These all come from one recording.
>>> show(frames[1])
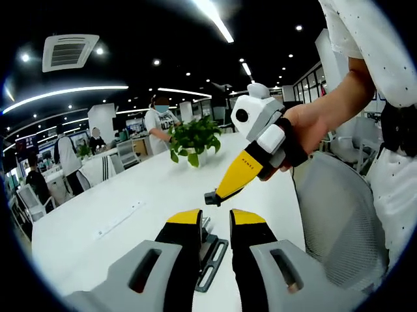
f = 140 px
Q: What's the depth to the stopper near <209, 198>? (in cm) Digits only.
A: 12.5
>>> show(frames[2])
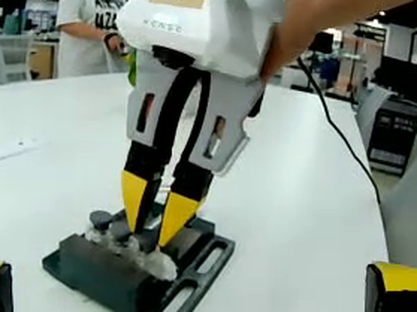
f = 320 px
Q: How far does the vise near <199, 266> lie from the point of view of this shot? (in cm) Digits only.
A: 29.8
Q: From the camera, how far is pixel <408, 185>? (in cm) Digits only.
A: 43.4
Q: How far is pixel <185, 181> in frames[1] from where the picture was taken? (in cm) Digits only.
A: 66.5
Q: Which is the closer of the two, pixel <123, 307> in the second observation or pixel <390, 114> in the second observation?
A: pixel <123, 307> in the second observation
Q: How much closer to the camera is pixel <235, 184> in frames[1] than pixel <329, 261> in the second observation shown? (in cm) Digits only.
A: 20.7
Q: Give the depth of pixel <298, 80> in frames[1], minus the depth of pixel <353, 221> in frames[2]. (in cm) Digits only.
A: 406.6
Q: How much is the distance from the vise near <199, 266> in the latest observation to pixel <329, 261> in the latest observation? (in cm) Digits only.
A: 15.1
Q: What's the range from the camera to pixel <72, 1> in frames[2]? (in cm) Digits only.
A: 140.1
